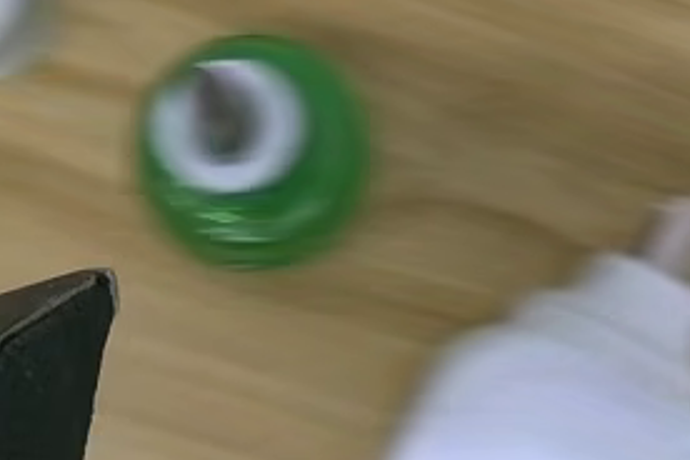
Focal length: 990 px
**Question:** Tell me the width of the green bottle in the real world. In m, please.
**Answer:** 0.04 m

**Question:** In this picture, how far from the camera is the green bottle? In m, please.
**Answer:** It's roughly 0.18 m from the lens.

